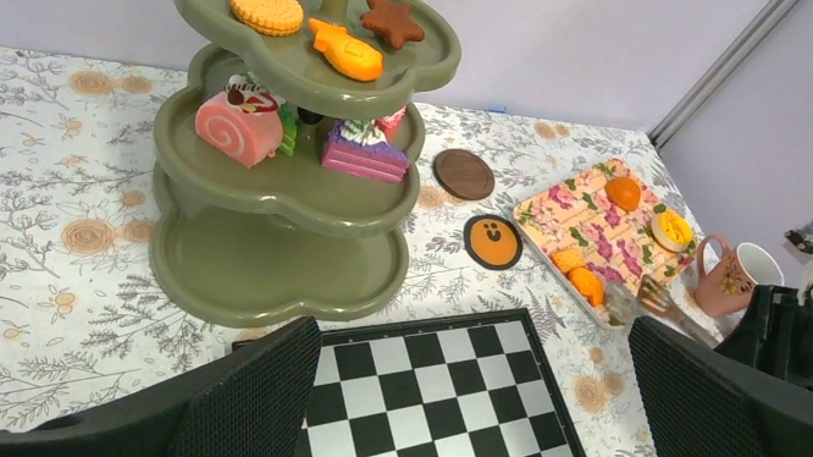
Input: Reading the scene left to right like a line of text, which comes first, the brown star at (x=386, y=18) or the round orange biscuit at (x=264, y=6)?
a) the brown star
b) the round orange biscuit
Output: b) the round orange biscuit
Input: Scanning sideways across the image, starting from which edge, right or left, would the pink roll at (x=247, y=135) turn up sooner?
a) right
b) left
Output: b) left
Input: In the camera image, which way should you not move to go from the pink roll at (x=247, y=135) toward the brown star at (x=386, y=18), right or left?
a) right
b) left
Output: b) left
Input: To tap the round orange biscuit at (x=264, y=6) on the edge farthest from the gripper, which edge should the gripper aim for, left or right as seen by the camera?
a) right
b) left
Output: b) left
